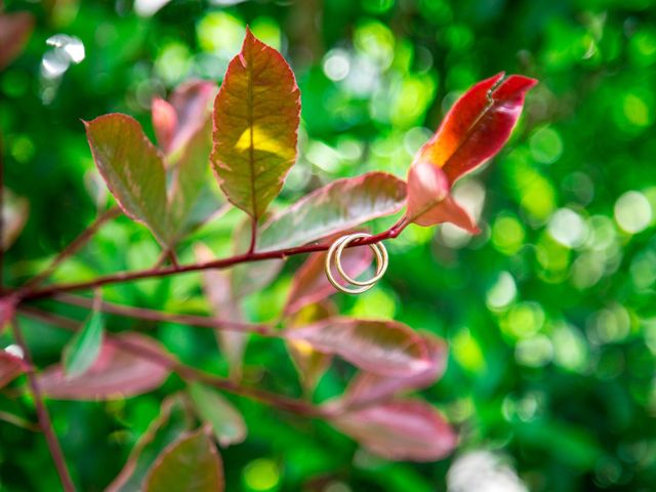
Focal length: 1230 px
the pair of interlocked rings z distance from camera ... 40.3 cm.
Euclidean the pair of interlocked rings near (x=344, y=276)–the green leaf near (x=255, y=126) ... 6.7 cm.
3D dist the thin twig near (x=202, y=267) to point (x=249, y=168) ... 4.0 cm.
